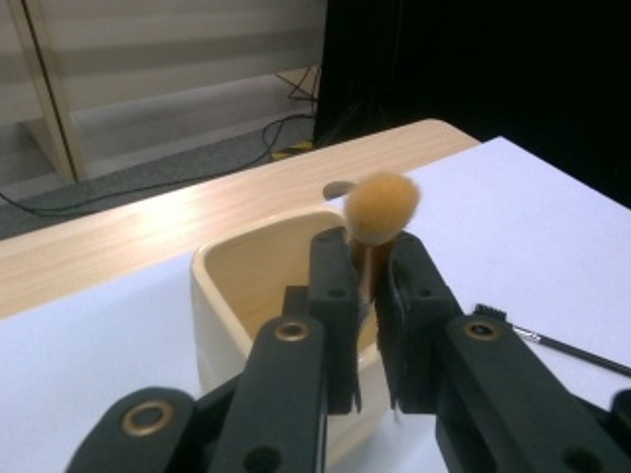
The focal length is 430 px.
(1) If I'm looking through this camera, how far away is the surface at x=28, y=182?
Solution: 135.0 cm.
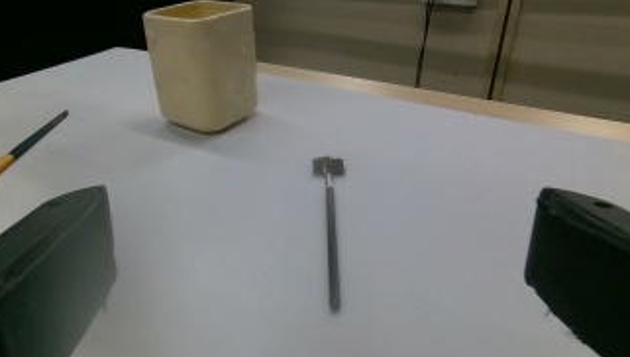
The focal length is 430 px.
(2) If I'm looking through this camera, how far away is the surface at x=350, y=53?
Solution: 161.8 cm.
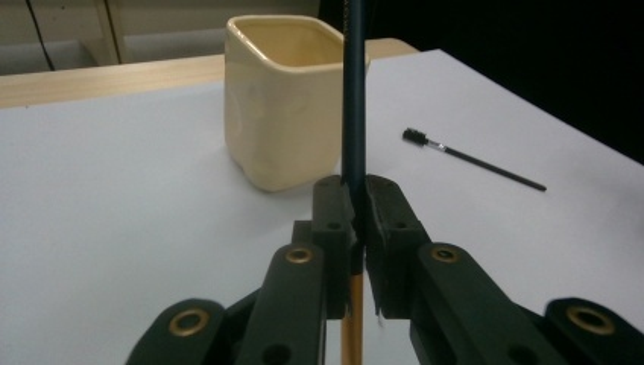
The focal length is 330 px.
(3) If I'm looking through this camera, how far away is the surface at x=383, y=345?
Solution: 19.8 cm.
